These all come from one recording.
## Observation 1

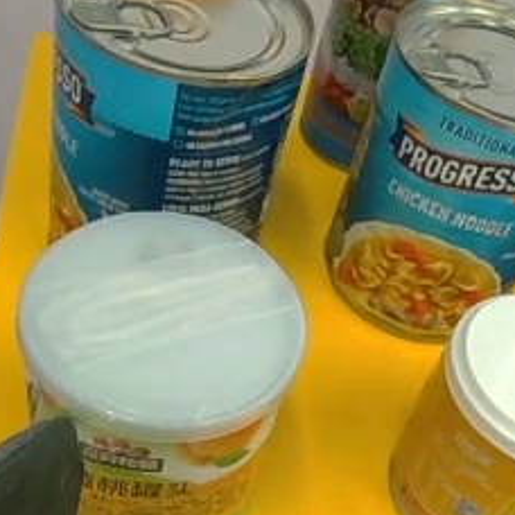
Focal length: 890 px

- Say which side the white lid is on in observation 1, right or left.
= left
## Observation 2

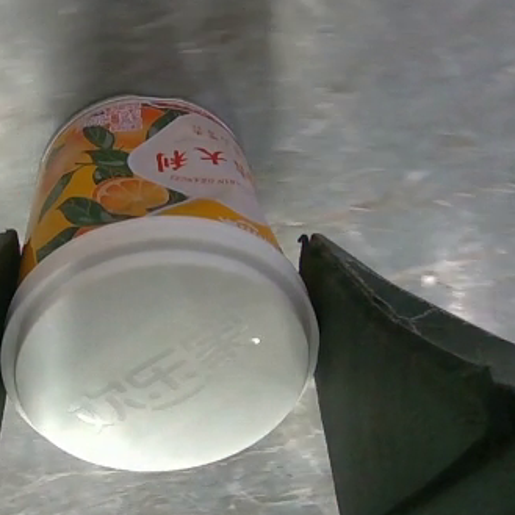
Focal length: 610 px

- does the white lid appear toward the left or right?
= left
